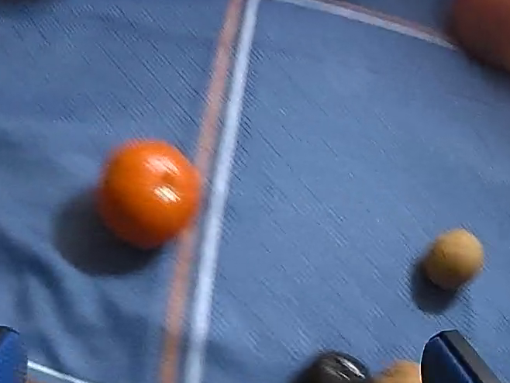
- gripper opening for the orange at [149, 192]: 0.037 m
